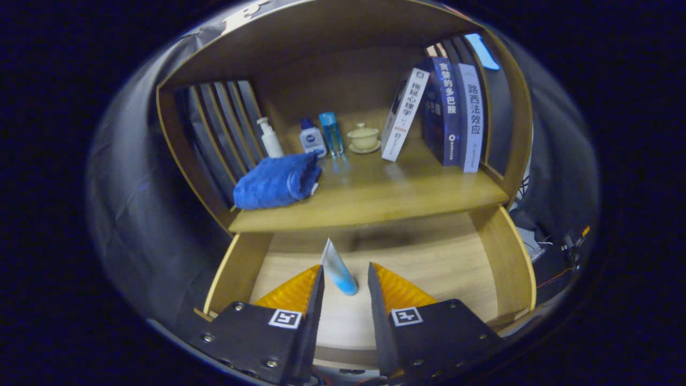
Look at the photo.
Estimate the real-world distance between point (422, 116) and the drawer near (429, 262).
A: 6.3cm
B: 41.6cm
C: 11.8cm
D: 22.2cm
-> B
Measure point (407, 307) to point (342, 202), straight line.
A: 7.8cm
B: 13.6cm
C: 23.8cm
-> C
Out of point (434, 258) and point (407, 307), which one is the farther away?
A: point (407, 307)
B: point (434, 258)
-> B
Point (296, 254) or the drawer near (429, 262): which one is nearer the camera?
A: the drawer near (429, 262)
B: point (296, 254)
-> A
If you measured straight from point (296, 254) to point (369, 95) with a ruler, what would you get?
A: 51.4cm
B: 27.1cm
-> A
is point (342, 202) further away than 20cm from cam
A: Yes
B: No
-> A
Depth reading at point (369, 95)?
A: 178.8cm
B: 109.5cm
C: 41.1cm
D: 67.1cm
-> C
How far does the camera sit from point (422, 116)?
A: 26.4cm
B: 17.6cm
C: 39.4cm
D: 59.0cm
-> C
